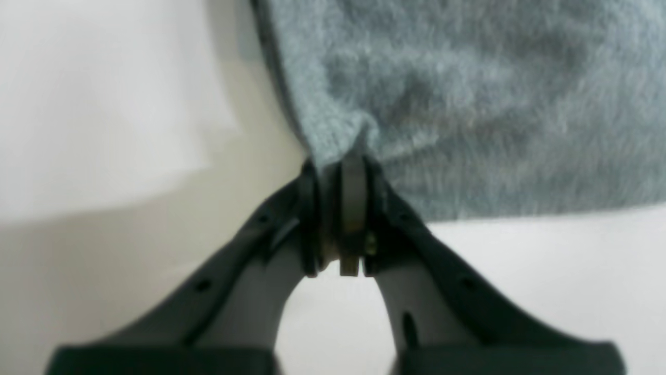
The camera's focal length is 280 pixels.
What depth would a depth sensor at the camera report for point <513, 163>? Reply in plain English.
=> Depth: 0.113 m.
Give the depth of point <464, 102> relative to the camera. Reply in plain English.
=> Roughly 0.105 m.
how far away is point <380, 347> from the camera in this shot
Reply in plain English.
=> Depth: 0.129 m.
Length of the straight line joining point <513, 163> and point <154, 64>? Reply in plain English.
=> Best guess: 0.145 m.
